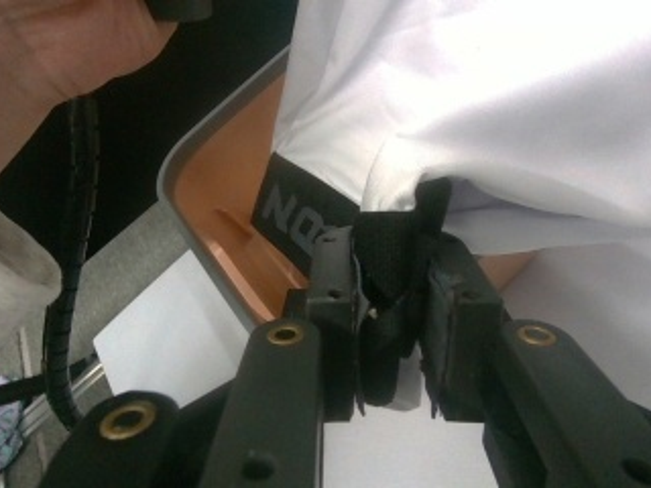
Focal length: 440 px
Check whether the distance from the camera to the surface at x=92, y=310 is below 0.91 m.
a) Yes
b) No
b)
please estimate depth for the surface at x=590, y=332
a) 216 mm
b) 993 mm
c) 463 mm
a)
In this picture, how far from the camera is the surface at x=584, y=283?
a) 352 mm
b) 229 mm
b)
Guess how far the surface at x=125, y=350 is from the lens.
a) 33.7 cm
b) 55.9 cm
a)
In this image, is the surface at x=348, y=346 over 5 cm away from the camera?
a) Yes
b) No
a)
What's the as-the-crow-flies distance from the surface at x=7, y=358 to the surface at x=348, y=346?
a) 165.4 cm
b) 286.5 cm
a)
